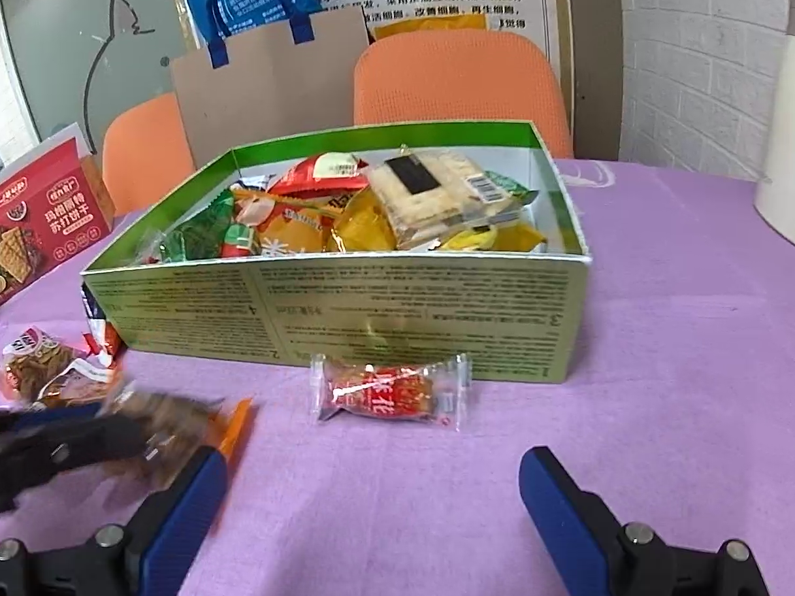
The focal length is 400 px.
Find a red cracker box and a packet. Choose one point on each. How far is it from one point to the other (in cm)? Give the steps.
Red cracker box: pixel (53, 210), depth ≈ 38.2 cm
Packet: pixel (401, 393), depth ≈ 16.5 cm
Gap across the image ≈ 47.0 cm
Depth gap = 38.2 - 16.5 = 21.7 cm
Total distance = sqrt(gap across the image^2 + depth gap^2) = sqrt(47.0^2 + 21.7^2) = 51.8 cm
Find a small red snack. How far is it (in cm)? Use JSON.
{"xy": [328, 177], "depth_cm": 26.3}
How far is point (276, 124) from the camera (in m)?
0.707
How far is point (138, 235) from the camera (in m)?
0.248
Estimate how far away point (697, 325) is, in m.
0.178
